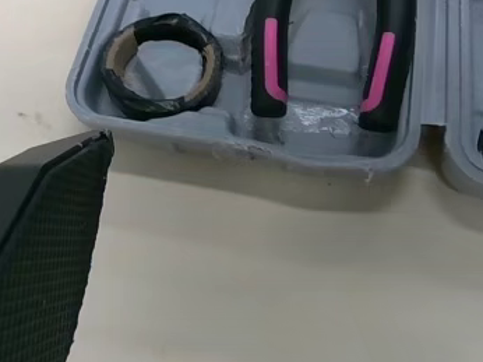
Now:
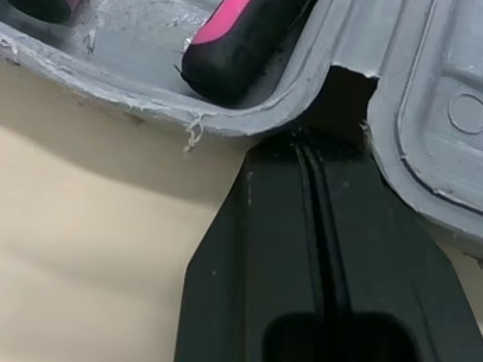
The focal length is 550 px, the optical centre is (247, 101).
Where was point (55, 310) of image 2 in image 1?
[182, 260]
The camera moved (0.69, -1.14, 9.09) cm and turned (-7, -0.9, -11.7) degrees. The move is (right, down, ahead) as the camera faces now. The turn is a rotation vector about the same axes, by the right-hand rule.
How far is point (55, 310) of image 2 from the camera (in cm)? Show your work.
Same point in image 1: (182, 260)
Lens distortion: small
Without the rotation = (182, 260) rotated by (7, 0.9, 11.7) degrees = (169, 175)
Disparity in y = 175 - 310 = -135 px
Pixels from centre = 175 - 101 = 74 px
Depth = (focal length × move down - pixels from centre × move ahead) / disparity = (550 × (-1.14) - 74 × 9.09) / (-135) = (-627 - 672.66) / (-135) = -1299.66 / (-135) = 9.6 cm
